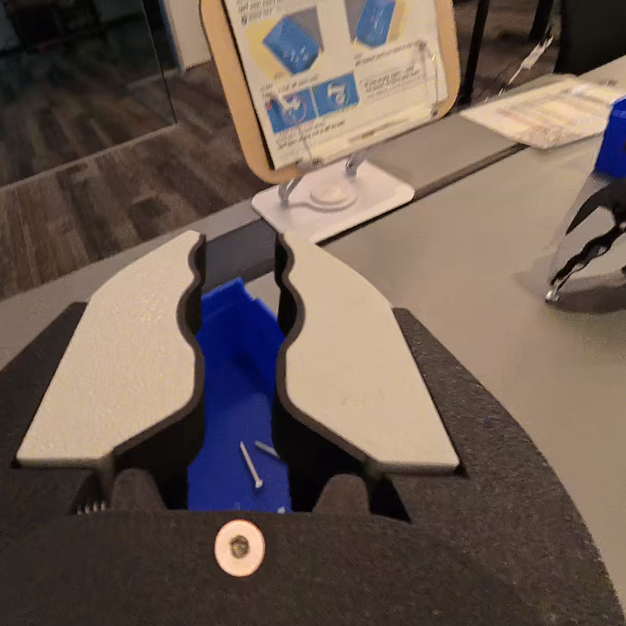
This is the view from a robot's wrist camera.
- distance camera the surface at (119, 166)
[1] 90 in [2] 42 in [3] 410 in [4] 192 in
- [1]
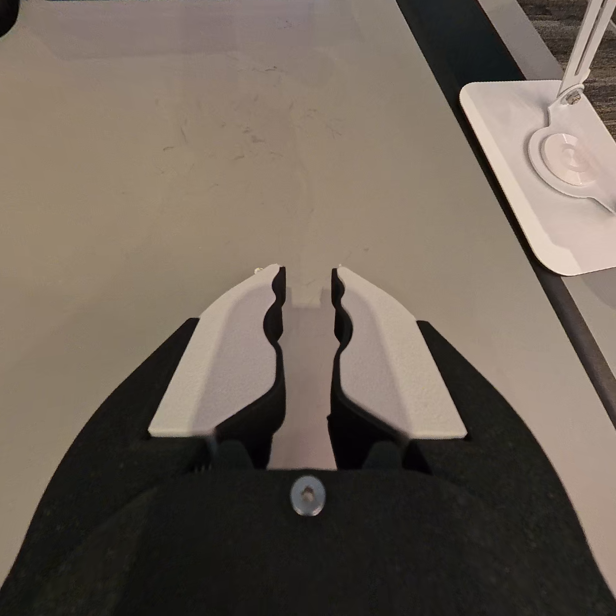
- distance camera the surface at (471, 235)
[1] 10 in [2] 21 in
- [1]
